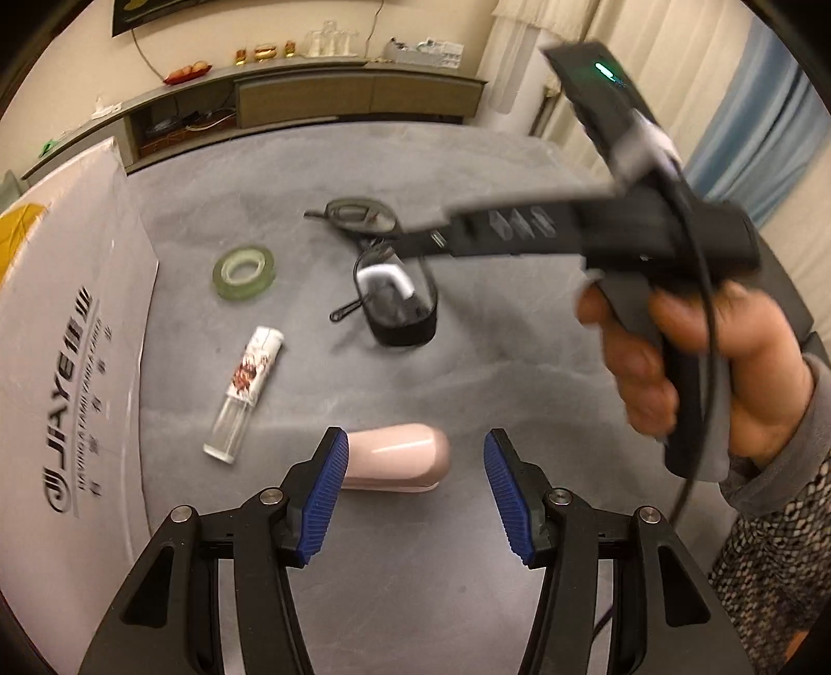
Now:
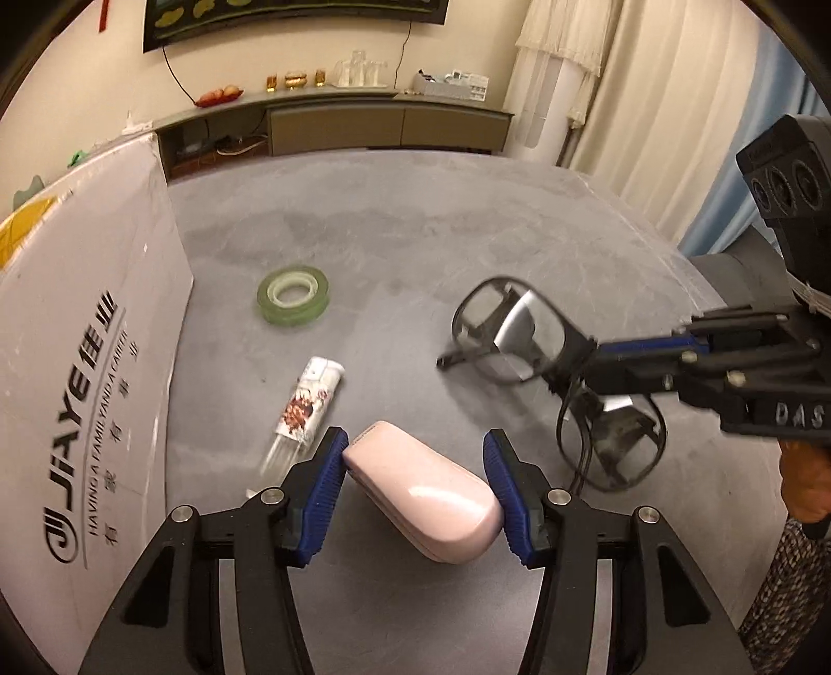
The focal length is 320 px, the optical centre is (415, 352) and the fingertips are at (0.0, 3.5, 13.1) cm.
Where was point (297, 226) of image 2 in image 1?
[252, 206]
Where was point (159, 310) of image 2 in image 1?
[127, 297]
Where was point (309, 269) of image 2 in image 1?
[258, 247]
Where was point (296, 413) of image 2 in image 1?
[243, 377]
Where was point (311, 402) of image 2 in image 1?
[255, 367]
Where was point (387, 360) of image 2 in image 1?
[325, 327]
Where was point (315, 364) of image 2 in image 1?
[259, 334]
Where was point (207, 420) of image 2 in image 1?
[172, 388]
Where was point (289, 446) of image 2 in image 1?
[237, 406]
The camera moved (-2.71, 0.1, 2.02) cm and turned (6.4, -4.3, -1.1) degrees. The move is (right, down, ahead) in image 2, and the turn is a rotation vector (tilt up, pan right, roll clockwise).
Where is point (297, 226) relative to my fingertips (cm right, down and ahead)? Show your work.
Same point in image 1: (252, 206)
Lens distortion: too large to triangulate
Estimated depth ~ 25.2 cm
Right of the camera ~ -10.3 cm
Down from the camera ~ -11.0 cm
From the fingertips = (right, down, depth) - fingertips = (-10.3, -11.0, 25.2) - (0.0, 3.5, 13.1) = (-10.3, -14.5, 12.1) cm
Between the fingers? no
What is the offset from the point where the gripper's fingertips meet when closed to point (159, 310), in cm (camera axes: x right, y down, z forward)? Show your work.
Same point in image 1: (127, 297)
Lens distortion: too large to triangulate
Estimated depth ~ 13.5 cm
Right of the camera ~ -14.3 cm
Down from the camera ~ -2.3 cm
From the fingertips = (right, down, depth) - fingertips = (-14.3, -2.3, 13.5) - (0.0, 3.5, 13.1) = (-14.3, -5.8, 0.4) cm
Between the fingers? no
